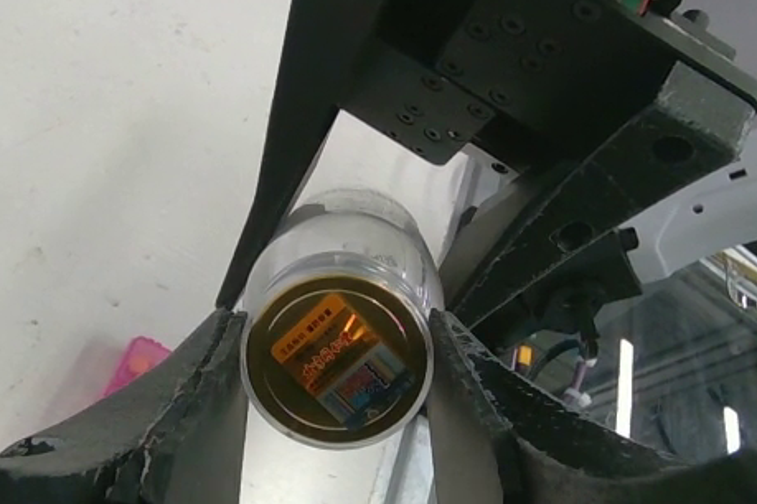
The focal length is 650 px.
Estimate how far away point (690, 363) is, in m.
0.611
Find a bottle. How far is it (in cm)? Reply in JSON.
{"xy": [342, 294], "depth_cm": 12.9}
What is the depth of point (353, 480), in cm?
38.0
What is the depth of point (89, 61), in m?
0.427
